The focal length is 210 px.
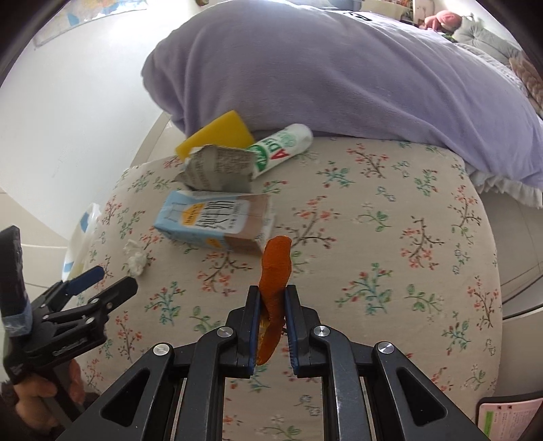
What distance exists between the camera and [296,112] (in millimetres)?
218

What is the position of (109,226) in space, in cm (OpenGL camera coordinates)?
(-26.2, 1.8, -26.0)

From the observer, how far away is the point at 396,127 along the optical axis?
20.9 cm

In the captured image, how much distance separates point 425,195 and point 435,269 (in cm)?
8.7

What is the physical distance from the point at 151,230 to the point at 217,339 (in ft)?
0.721

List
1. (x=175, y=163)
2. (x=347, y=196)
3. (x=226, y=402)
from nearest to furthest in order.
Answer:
(x=226, y=402) → (x=347, y=196) → (x=175, y=163)

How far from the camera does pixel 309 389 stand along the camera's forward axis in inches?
5.37

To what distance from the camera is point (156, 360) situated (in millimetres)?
55

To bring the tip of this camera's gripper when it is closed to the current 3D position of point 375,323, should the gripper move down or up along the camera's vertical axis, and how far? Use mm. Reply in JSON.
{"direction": "down", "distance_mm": 35}

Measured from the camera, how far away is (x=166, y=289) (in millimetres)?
198

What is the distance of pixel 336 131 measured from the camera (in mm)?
235

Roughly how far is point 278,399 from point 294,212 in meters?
0.176

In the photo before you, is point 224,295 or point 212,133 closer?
point 224,295

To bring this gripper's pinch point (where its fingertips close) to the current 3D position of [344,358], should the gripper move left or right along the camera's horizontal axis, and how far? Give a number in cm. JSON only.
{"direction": "right", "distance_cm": 2.3}

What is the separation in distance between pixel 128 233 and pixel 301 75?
0.991ft

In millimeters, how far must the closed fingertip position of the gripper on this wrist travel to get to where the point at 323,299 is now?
59

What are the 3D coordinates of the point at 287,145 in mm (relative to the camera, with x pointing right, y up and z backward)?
(16, 102, -213)

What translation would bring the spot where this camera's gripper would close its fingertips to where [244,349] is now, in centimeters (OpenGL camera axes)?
(-1.1, -0.4, 6.1)

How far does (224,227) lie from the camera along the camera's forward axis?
17.0 centimetres

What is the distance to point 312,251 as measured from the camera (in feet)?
0.618

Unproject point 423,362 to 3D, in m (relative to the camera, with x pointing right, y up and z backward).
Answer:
(0.131, -0.108, -0.123)

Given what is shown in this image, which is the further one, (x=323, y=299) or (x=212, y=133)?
(x=212, y=133)

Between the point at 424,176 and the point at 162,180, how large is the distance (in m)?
0.359

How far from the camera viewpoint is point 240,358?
65 millimetres

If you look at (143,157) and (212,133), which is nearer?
(212,133)

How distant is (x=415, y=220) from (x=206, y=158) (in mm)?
205

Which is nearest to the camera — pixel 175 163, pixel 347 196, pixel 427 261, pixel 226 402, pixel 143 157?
pixel 226 402
